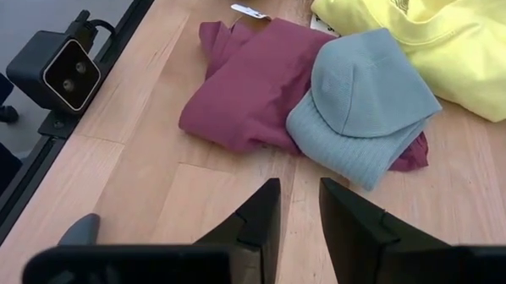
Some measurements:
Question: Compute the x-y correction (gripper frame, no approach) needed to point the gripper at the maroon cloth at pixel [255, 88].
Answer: left 0.025 m and up 0.018 m

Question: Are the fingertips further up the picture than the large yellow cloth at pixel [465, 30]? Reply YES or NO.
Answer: NO

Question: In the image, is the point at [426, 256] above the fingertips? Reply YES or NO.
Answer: NO

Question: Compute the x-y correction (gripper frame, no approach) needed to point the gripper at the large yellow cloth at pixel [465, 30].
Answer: right 0.167 m and up 0.063 m

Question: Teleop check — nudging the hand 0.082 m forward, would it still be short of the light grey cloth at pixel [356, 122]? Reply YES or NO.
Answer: YES

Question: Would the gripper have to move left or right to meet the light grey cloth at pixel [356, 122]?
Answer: right

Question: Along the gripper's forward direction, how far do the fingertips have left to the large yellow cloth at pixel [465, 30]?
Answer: 0.173 m

